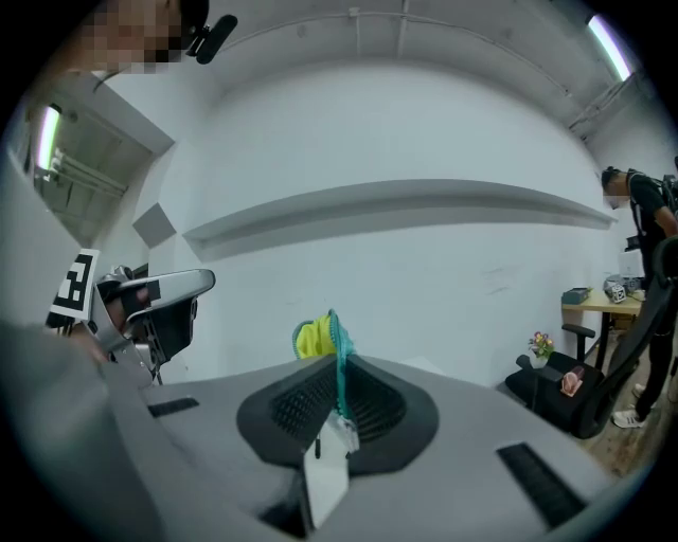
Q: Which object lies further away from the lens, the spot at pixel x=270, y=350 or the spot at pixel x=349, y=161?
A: the spot at pixel x=270, y=350
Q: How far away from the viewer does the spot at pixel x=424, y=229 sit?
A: around 702 millimetres
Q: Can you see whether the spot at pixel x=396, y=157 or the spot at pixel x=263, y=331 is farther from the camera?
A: the spot at pixel x=263, y=331
